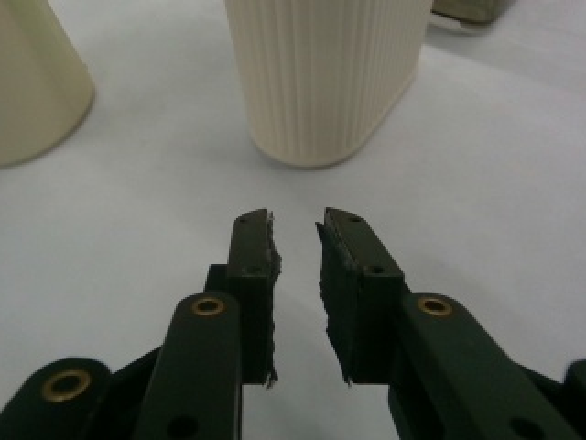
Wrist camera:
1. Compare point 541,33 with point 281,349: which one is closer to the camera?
Point 281,349
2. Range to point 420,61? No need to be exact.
200 mm
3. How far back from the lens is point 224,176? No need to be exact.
171 mm
